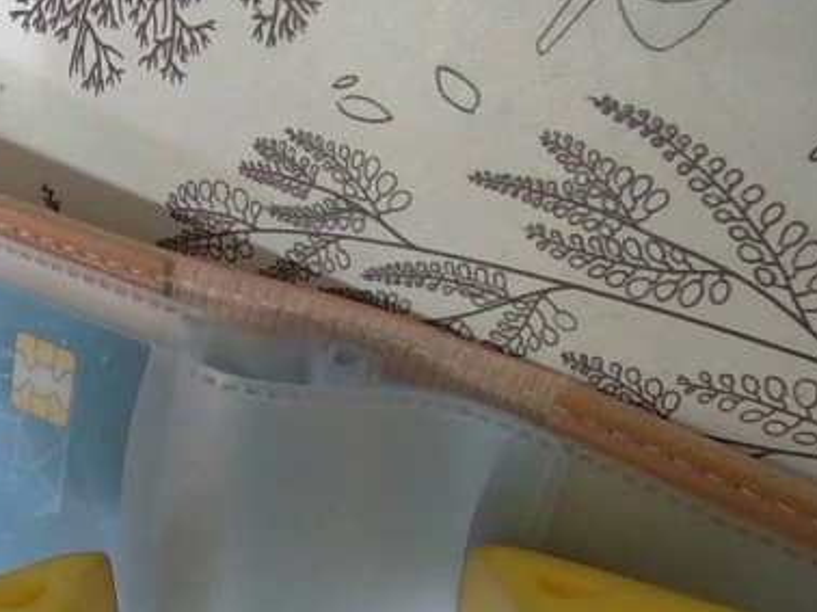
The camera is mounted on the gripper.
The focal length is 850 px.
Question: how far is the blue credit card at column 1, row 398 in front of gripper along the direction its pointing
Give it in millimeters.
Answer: 22mm or so.

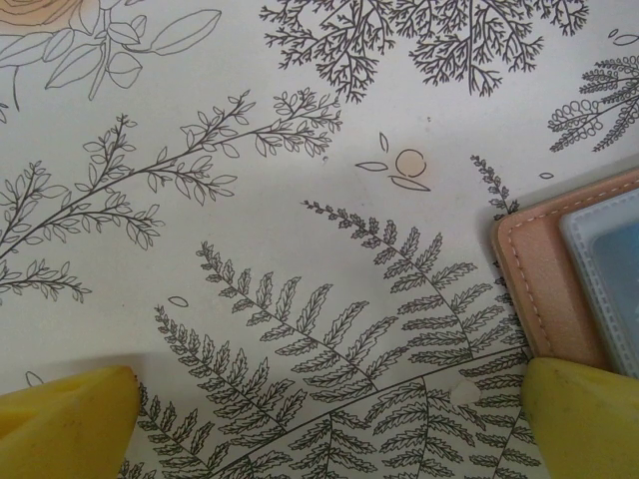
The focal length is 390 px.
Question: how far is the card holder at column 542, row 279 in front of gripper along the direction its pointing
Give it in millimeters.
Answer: 11mm or so.

